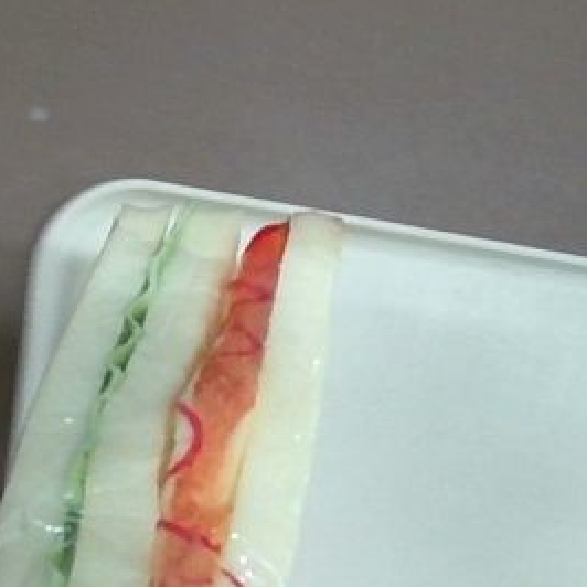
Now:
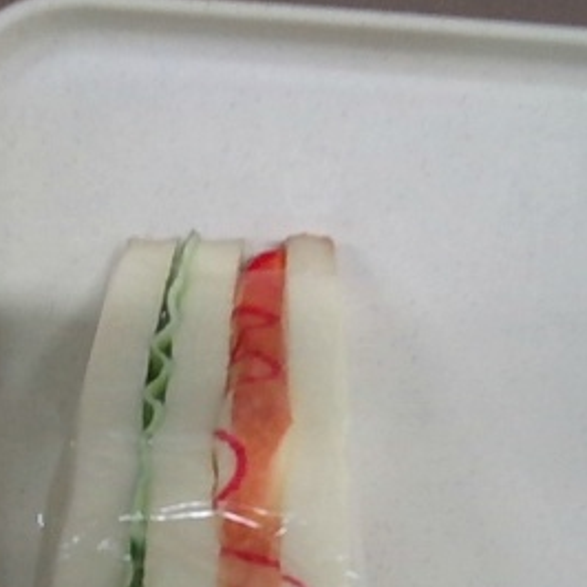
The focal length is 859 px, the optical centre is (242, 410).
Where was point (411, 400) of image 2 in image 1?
[333, 456]
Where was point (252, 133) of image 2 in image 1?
hidden
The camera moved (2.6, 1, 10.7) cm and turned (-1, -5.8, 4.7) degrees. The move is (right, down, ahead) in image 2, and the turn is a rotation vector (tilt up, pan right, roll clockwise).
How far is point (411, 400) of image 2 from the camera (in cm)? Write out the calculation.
Same point in image 1: (333, 456)
Lens distortion: small
With the camera's turn undone = (333, 456) rotated by (1, 5.8, -4.7) degrees = (425, 430)
Shift in y = 430 - 400 = 30 px
Pixels from centre = 430 - 410 = 20 px
Depth = (focal length * move down - pixels from centre * move ahead) / shift = (859 * 1 - 20 * 10.7) / 30 = (859 - 214) / 30 = 645 / 30 = 21.5 cm
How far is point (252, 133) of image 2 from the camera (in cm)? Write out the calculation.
Same point in image 1: hidden, so can't triangulate
Depth ~ 19.4 cm
